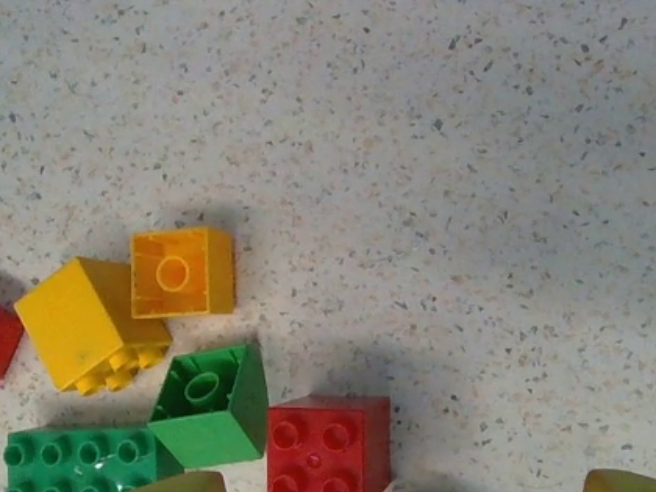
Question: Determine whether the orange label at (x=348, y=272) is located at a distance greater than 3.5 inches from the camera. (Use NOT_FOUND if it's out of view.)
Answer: NOT_FOUND

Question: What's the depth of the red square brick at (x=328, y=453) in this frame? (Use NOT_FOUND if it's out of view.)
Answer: 7.3 inches

